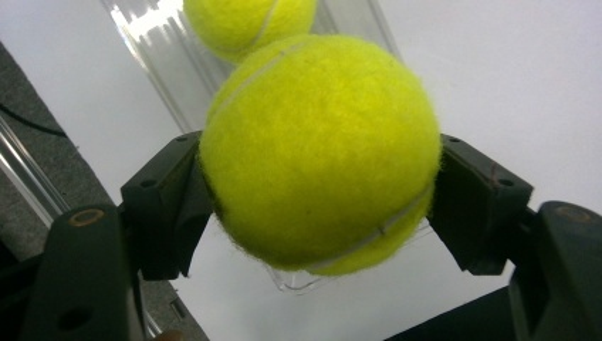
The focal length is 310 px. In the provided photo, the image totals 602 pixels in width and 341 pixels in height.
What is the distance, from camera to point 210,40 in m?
0.152

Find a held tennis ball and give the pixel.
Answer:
(320, 151)

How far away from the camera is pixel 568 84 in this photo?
8.29 inches

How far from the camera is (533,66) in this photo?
0.207 meters

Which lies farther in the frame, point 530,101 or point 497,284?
point 497,284

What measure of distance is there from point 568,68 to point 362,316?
23.2cm

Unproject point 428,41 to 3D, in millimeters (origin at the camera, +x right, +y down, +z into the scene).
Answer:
(83, -84, 201)

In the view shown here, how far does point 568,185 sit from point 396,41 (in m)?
0.169

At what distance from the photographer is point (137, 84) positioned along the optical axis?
0.201 m

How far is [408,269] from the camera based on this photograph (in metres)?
0.240

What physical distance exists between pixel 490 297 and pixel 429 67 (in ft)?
0.624

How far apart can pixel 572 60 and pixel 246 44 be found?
218 mm

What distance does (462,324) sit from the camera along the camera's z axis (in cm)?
25.4

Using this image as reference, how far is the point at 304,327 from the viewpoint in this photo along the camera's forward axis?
0.249 metres

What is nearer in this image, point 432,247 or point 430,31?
point 430,31

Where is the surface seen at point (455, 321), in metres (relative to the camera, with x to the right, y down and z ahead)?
(0.127, 0.125, 0.253)

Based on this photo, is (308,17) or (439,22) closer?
(308,17)

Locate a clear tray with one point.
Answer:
(161, 49)

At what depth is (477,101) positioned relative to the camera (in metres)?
0.211
